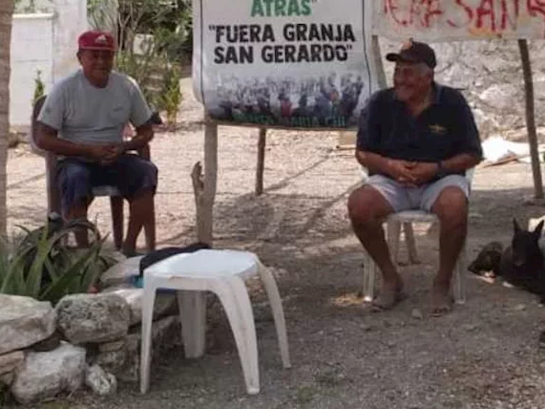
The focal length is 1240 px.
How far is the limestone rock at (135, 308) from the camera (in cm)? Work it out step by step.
Edge pixels: (102, 292), (174, 293)
Physical size ≈ 30.8 cm
Size in the image = √((174 - 102)² + (293 - 292)²) = 72 px
Depth = focal length · physical size / size in the image = 1240 · 30.8 / 72 = 530.4 cm
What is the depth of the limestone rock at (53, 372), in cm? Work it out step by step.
Edge pixels: (11, 384), (87, 364)
Physical size ≈ 30.8 cm
Size in the image = √((87 - 11)² + (384 - 364)²) = 79 px
Depth = focal length · physical size / size in the image = 1240 · 30.8 / 79 = 483.4 cm
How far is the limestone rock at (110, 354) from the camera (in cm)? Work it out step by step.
Edge pixels: (94, 355), (132, 355)
Physical size ≈ 15.4 cm
Size in the image = 132 - 94 = 38 px
Depth = focal length · physical size / size in the image = 1240 · 15.4 / 38 = 502.5 cm
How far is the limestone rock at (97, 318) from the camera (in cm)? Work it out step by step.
Edge pixels: (56, 318), (130, 318)
Physical size ≈ 29.8 cm
Size in the image = 130 - 56 = 74 px
Depth = focal length · physical size / size in the image = 1240 · 29.8 / 74 = 499.4 cm
